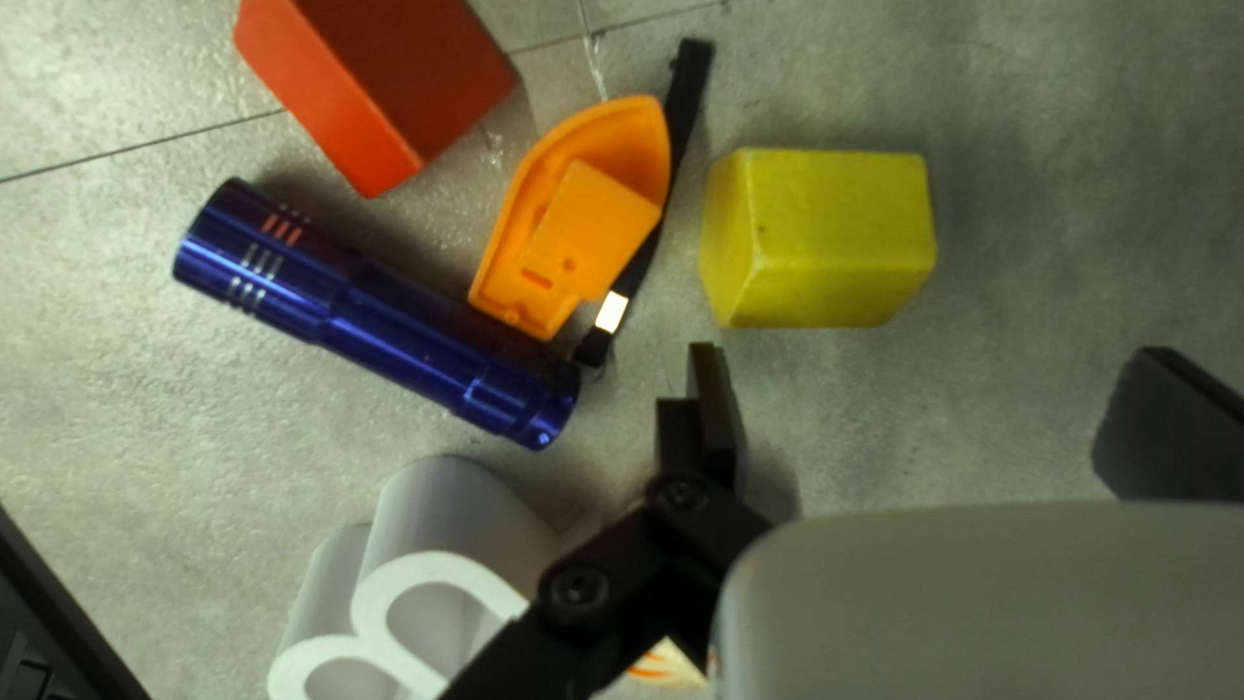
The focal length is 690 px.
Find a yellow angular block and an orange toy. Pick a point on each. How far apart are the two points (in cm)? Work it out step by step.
Yellow angular block: pixel (818, 246), depth ≈ 14.0 cm
Orange toy: pixel (589, 188), depth ≈ 12.7 cm
Difference in the image plane ≈ 4.6 cm
Depth difference = 14.0 − 12.7 = 1.3 cm
Total distance = √(difference in the image plane² + depth difference²) = √(4.6² + 1.3²) = 4.8 cm
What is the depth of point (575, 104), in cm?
15.8
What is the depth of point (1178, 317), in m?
0.209
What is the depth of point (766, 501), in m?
0.212
